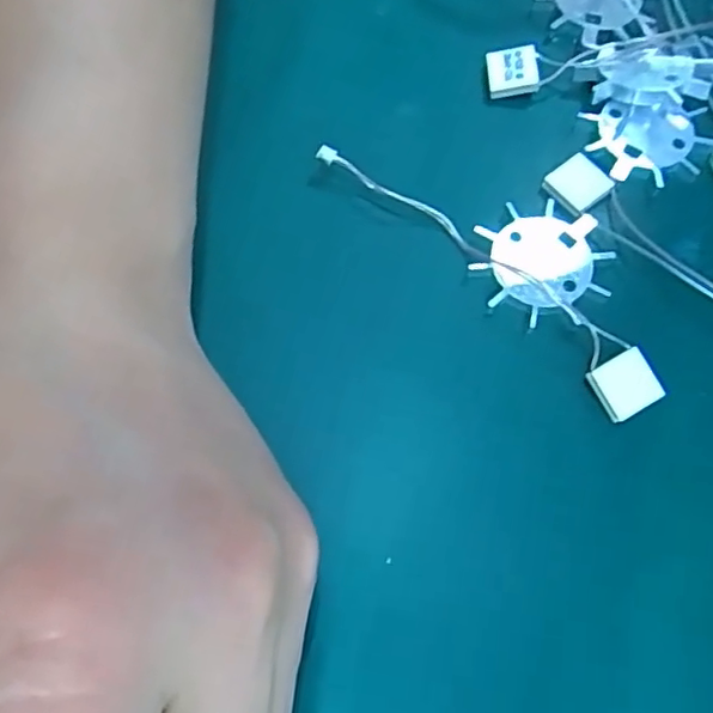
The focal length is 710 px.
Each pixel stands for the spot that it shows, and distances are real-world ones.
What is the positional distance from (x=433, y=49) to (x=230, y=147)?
0.249 ft

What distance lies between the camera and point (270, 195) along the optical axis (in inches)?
8.84

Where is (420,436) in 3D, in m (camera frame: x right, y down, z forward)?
(0.021, 0.026, 0.236)

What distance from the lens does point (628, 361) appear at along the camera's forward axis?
0.193m

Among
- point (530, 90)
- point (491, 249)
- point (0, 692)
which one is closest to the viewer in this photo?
point (0, 692)

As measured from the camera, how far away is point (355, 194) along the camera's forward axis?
21.7cm

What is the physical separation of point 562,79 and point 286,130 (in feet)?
0.298

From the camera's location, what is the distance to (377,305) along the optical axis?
0.223 m

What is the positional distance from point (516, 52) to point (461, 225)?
66mm

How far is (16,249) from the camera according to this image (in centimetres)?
14.6

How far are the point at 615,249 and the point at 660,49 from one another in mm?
76

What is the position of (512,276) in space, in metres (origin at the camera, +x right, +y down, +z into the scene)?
(0.044, -0.023, 0.202)

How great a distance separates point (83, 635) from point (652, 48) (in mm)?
233

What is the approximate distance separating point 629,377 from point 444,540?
0.087 metres

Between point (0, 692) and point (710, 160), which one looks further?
point (710, 160)

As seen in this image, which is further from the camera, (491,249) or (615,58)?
(615,58)

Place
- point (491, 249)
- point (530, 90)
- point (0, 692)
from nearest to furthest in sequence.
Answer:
point (0, 692) → point (491, 249) → point (530, 90)

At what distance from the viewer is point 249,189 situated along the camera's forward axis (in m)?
0.226

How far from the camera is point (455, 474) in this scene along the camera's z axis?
0.776 feet

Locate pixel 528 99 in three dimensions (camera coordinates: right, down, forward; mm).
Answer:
(55, -83, 230)

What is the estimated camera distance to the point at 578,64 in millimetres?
229

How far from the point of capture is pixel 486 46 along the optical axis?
9.30 inches
